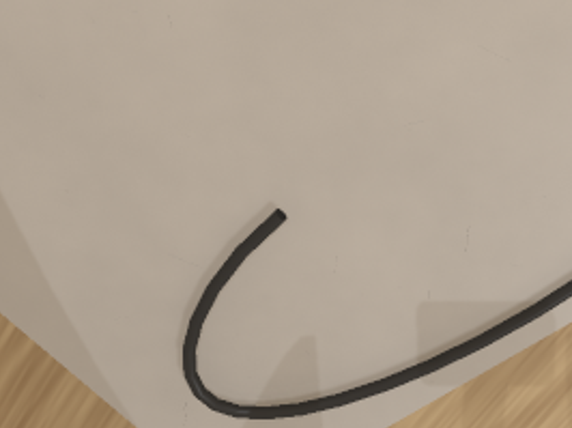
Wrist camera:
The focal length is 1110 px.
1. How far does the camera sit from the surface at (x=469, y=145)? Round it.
46 cm.
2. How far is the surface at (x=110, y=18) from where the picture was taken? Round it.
45 cm.
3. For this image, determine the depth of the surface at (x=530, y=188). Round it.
47 cm.
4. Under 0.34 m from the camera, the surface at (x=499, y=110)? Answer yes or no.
No.
